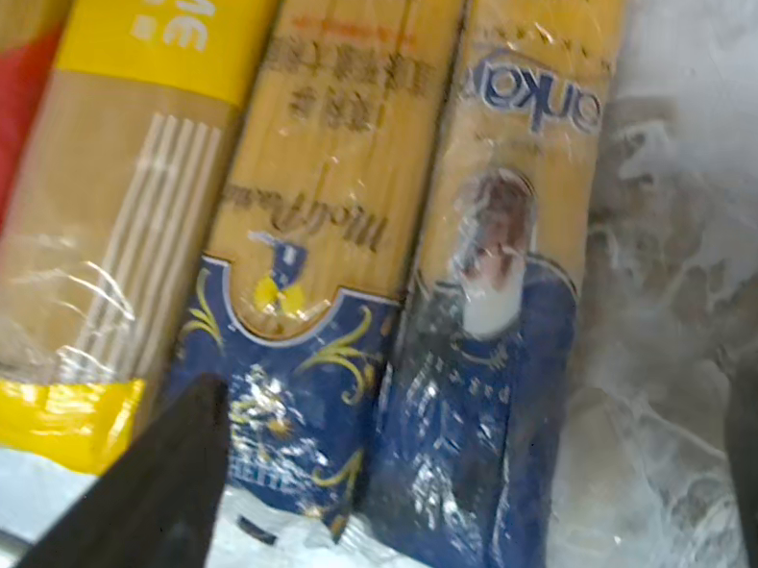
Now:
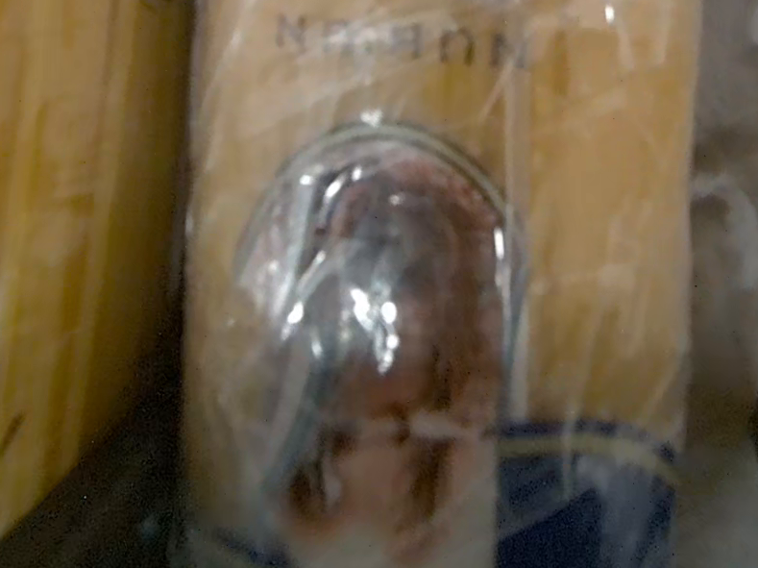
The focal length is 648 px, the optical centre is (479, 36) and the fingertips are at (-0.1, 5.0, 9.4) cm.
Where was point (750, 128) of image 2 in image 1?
[616, 209]
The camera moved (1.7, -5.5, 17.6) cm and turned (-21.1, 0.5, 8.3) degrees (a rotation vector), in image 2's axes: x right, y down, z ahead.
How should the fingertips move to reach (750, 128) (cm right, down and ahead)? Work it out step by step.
Match in image 1: (616, 209)
Lens distortion: small, but non-square pixels can throw off triangulation
Depth ≈ 9.4 cm
Right of the camera = (x - centre x) * depth / focal length = (750 - 479) * 9.4 / 648 = 3.9 cm
Down from the camera = (y - centre y) * depth / focal length = (128 - 36) * 9.4 / 648 = 1.3 cm
Offset = (right, down, depth) - fingertips = (3.9, 1.3, 9.4) - (-0.1, 5.0, 9.4) = (4.0, -3.7, 0.0) cm
Between the fingers? no
